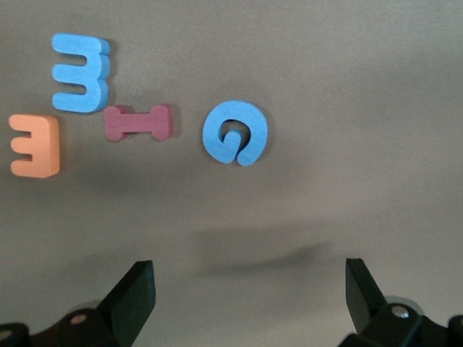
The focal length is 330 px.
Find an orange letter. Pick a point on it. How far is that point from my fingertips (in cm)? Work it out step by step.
Where the fingertips would meet: at (249, 265), depth ≈ 16.4 cm
Orange letter: at (42, 145), depth ≈ 16.2 cm
Forward = object depth - fingertip depth = 16.2 - 16.4 = -0.2 cm
Right of the fingertips ≈ -10.4 cm
Down from the fingertips ≈ -6.1 cm
Total distance = √(forward² + right² + down²) = √((-0.2)² + (-10.4)² + (-6.1)²) = 12.1 cm
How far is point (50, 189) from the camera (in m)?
0.174
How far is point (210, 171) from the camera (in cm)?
17.1
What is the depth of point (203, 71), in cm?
16.2
